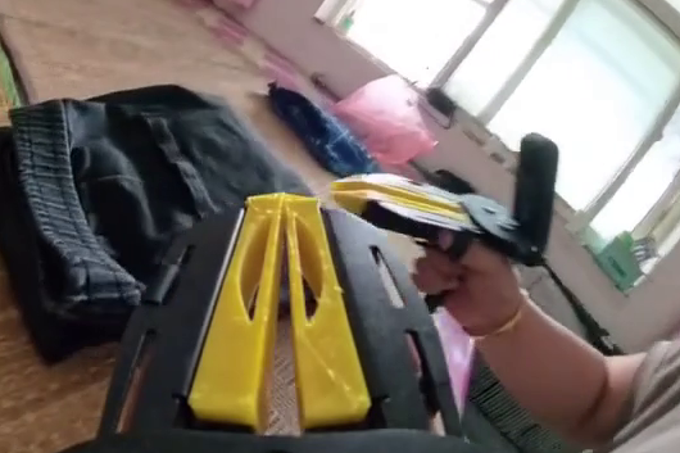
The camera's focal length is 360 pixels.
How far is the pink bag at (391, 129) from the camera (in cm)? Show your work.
Real size: about 32.4 cm
Edge pixels: (364, 87), (411, 160)
Size in pixels = sqrt((411 - 364)^2 + (160 - 87)^2) = 87 px
Depth = focal length * real size / size in pixels = 360 * 32.4 / 87 = 134.1 cm
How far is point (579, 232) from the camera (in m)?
1.437
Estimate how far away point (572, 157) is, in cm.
147.9
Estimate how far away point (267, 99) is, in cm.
102.7
